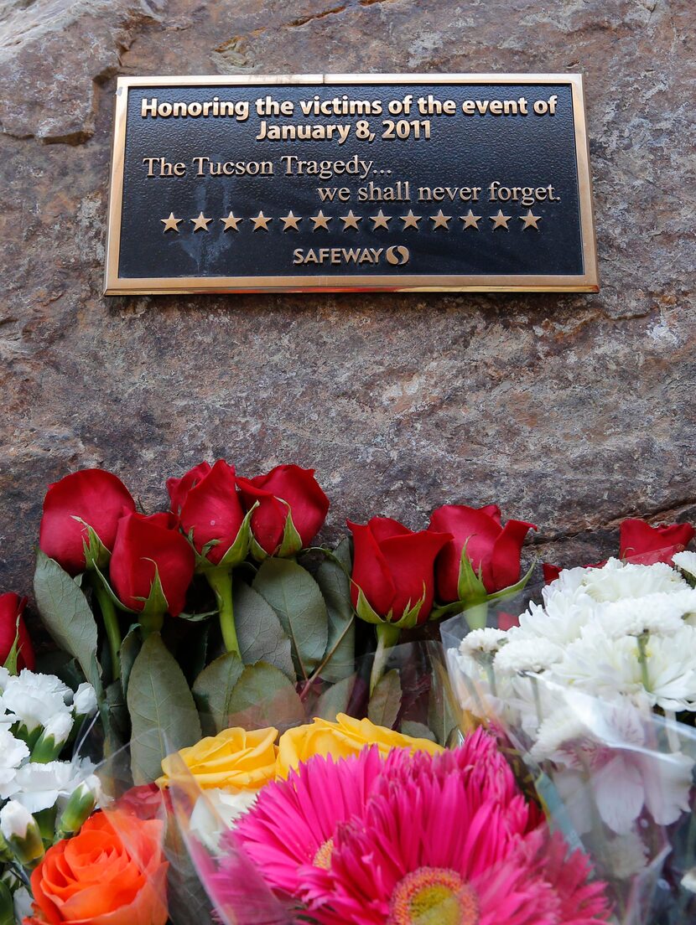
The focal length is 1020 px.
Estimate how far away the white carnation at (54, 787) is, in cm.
42.8
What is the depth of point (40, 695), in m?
0.469
